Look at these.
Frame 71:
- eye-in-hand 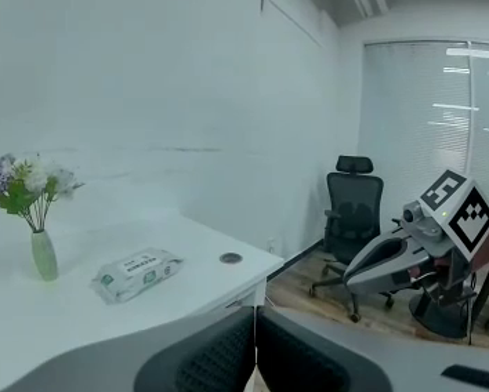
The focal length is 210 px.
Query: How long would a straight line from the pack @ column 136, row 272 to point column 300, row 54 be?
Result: 206.4 cm
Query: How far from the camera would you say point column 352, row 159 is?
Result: 201.7 cm
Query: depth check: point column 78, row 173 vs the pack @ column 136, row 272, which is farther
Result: Point column 78, row 173
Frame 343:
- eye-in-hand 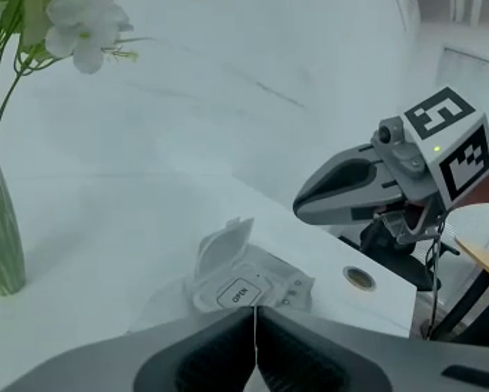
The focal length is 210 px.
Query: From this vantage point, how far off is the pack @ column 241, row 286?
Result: 20.7 cm
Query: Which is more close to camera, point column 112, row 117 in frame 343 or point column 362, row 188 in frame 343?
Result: Point column 362, row 188 in frame 343
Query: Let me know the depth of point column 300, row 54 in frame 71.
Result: 167.3 cm
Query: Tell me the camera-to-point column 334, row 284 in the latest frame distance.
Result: 32.5 cm
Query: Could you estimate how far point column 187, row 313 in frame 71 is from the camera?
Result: 40.5 cm
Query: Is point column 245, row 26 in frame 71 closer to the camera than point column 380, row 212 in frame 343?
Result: No
